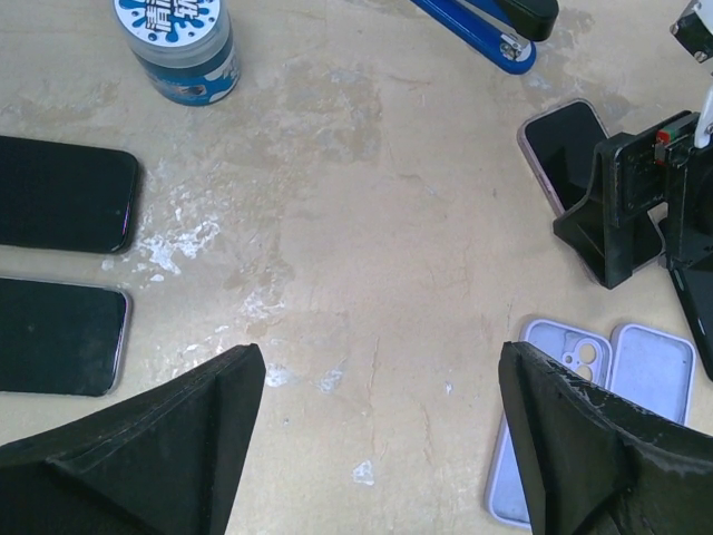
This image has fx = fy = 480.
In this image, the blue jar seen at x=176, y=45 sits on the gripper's left.
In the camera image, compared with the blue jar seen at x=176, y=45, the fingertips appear lower.
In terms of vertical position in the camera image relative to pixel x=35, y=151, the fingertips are further down.
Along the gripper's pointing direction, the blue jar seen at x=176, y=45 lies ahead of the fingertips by 20 centimetres.
